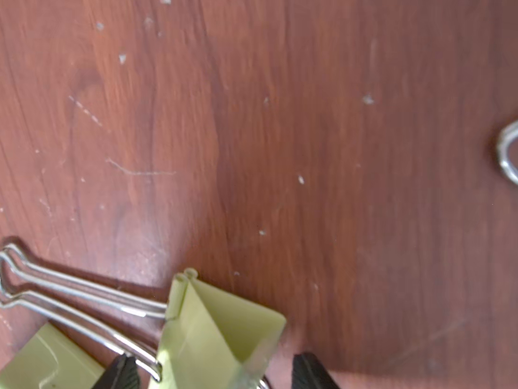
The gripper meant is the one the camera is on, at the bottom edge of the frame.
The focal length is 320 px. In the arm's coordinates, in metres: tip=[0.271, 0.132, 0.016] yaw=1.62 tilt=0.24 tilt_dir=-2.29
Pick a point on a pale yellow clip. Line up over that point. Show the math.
Pale yellow clip: at (219, 327)
Where the gripper would land: (219, 375)
Offset right in the image ≈ 0.001 m
Offset up in the image ≈ 0.024 m
Image right, in the arm's axes = (cos(yaw), sin(yaw)) = (cos(1.62), sin(1.62)) = (-0.049, 0.999)
Image up, in the arm's axes = (-sin(yaw), cos(yaw)) = (-0.999, -0.049)
Move = offset right * image right + offset up * image up = 0.001 * (-0.049, 0.999) + 0.024 * (-0.999, -0.049) = (-0.024, 0.000) m
Target = tip + move = (0.271, 0.132) + (-0.024, 0.000) = (0.247, 0.132) m
Distance to move = sqrt((-0.024)^2 + 0.000^2) = 0.024 m
Lined up to begin with (within 0.02 m)? 0.024 >= 0.02, so no
